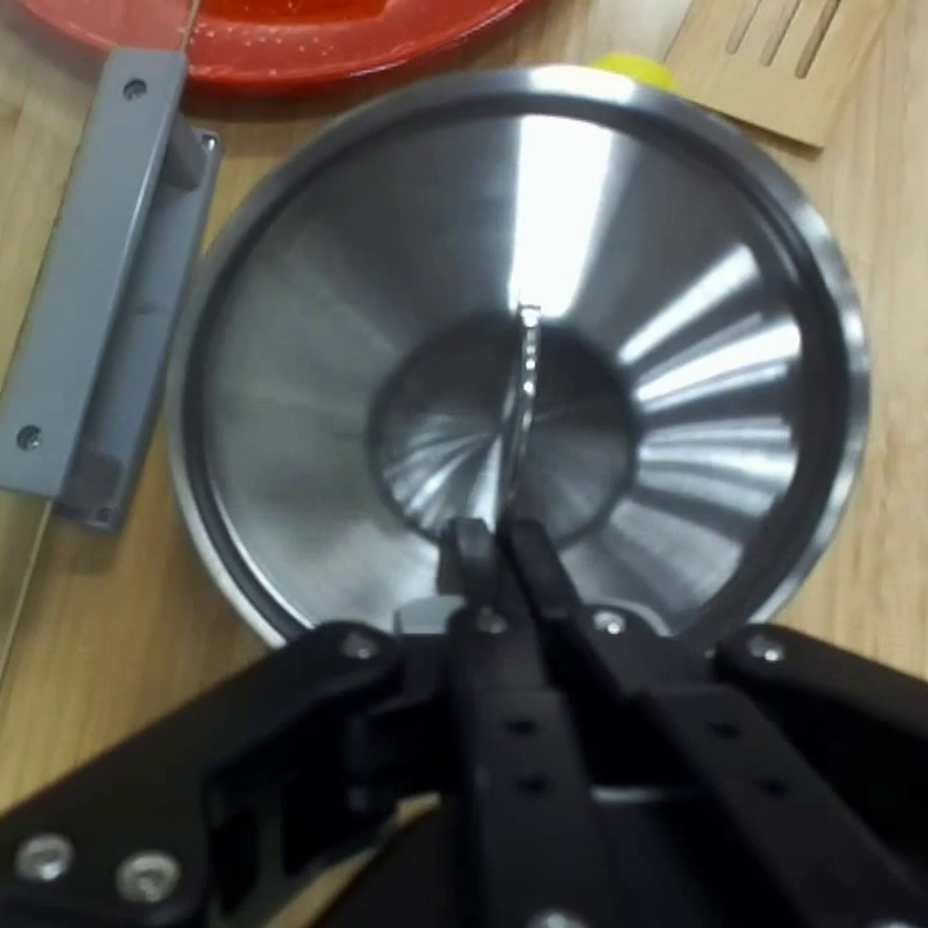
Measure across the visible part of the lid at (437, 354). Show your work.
Real size: about 13.1 cm
Endpoints: (175, 355), (864, 353)
Size in pixels = sqrt((864 - 175)^2 + (355 - 353)^2) = 689 px
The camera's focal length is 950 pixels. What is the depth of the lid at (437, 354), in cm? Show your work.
Distance = focal length * real size / size in pixels = 950 * 13.1 / 689 = 18.1 cm
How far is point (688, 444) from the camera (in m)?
0.185
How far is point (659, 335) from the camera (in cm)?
18.4
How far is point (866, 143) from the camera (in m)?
0.308
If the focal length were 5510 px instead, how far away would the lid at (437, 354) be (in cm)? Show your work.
Distance = focal length * real size / size in pixels = 5510 * 13.1 / 689 = 104.8 cm
